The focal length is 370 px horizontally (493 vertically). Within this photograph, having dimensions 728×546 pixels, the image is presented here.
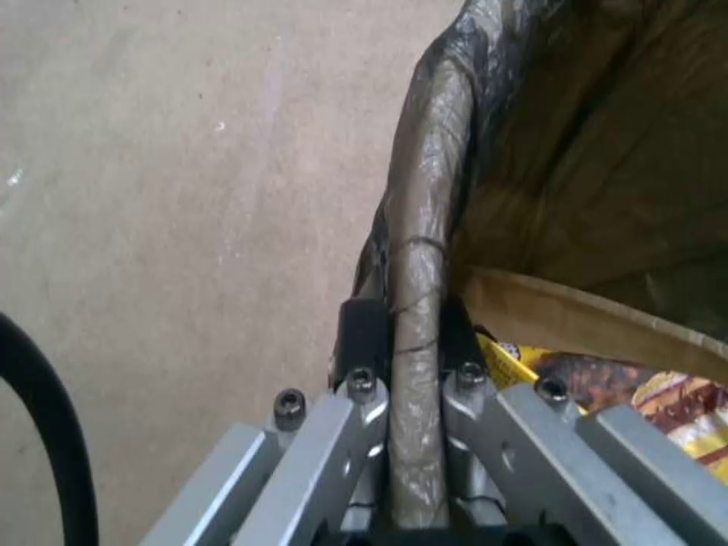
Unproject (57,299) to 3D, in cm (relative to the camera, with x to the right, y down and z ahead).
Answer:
(-45.5, 2.9, 54.8)

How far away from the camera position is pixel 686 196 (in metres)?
0.188

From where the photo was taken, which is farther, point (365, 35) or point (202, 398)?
point (365, 35)

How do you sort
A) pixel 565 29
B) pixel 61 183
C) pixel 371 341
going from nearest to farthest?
pixel 371 341 < pixel 565 29 < pixel 61 183

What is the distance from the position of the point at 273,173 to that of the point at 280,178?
17 millimetres

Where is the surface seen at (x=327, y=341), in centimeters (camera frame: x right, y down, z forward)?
(-4.8, 7.0, 51.7)

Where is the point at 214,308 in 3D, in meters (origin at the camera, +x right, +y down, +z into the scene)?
(-0.217, 0.037, 0.542)

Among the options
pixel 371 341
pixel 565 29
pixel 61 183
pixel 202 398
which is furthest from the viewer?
pixel 61 183

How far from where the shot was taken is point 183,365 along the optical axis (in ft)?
1.652

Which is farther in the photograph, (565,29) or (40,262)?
(40,262)

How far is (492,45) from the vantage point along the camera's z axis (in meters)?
0.137

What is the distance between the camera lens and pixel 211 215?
0.617 metres

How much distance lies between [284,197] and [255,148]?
112mm

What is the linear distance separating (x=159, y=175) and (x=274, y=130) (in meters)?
0.212

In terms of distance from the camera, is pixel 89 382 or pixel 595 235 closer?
pixel 595 235

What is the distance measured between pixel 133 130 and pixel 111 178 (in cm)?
9.5

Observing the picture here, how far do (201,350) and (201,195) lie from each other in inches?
8.83

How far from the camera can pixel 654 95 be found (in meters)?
0.170

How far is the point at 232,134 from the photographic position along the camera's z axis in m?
0.701

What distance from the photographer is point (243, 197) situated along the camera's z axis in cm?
63.3

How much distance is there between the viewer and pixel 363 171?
0.661 m

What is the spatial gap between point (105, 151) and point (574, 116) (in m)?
0.775

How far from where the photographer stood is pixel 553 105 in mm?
177
